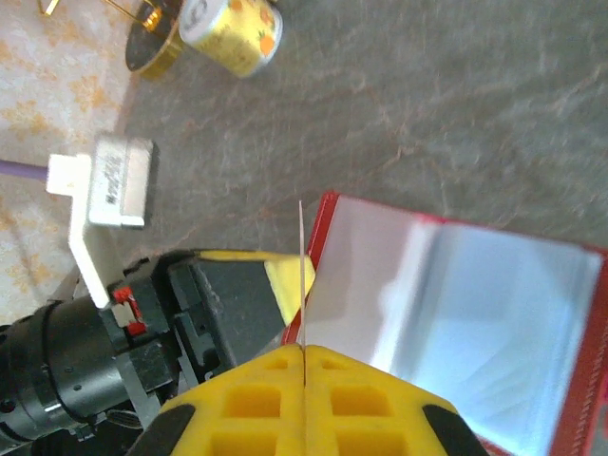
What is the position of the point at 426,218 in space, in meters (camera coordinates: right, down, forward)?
(0.068, -0.003, 0.215)

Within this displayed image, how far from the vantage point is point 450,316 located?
189mm

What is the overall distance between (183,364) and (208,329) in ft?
0.064

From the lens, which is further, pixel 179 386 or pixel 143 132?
pixel 143 132

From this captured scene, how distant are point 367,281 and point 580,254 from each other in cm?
10.7

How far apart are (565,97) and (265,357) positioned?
0.656ft

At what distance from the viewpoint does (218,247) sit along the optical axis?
1.102ft

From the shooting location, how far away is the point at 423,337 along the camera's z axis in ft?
0.643

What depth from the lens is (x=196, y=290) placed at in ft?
0.583

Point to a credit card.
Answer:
(302, 271)

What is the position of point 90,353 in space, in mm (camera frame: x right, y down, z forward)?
(-95, 57, 162)

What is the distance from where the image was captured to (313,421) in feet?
0.195

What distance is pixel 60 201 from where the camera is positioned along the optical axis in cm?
55.8

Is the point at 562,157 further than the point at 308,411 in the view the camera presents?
Yes

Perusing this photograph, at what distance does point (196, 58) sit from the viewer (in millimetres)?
442

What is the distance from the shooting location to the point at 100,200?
16.2 centimetres

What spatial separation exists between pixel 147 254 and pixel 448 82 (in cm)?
34.4

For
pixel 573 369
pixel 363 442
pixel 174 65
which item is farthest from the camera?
pixel 174 65
